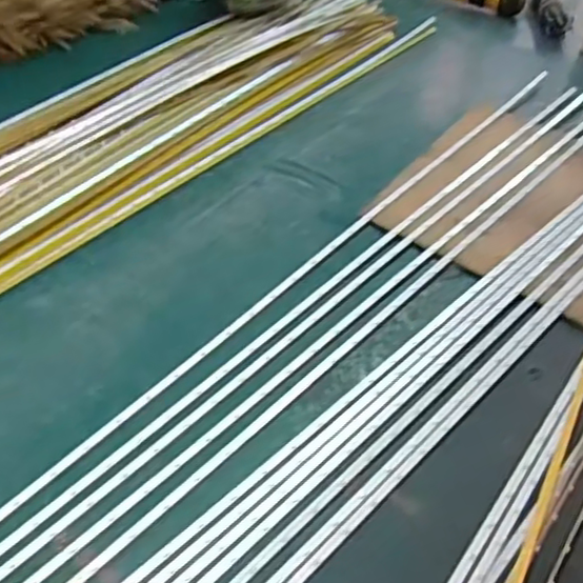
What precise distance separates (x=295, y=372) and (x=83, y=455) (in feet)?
0.485

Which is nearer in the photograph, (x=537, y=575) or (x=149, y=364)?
(x=537, y=575)

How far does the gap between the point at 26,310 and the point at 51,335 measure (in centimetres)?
3.2

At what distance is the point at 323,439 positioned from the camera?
1.459ft

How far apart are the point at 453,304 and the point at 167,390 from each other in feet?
0.732

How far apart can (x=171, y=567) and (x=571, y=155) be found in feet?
1.817

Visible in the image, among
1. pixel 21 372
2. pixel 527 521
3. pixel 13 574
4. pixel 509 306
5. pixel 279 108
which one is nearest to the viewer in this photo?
pixel 13 574

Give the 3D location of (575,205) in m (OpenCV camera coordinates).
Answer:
(0.253, -0.076, 0.637)

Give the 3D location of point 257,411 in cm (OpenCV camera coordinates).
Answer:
(-2.2, 7.9, 45.8)

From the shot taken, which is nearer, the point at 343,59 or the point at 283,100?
the point at 283,100

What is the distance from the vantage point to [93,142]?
24.96 inches

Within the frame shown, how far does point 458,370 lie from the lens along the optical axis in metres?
0.489

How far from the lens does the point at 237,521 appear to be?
0.399 meters

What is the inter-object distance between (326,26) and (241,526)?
634 millimetres

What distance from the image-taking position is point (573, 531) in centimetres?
40.6

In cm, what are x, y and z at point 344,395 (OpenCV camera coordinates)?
(3.6, 7.0, 47.1)

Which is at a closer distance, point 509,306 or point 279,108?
point 509,306

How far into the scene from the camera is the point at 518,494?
1.386 ft

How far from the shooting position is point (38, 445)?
423 mm

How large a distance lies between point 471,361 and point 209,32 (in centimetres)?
55.6

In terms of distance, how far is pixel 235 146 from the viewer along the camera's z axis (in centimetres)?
67.9

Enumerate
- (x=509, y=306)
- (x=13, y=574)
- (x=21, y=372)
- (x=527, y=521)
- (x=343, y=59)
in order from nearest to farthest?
(x=13, y=574) → (x=527, y=521) → (x=21, y=372) → (x=509, y=306) → (x=343, y=59)

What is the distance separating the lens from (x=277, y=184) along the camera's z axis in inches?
25.21
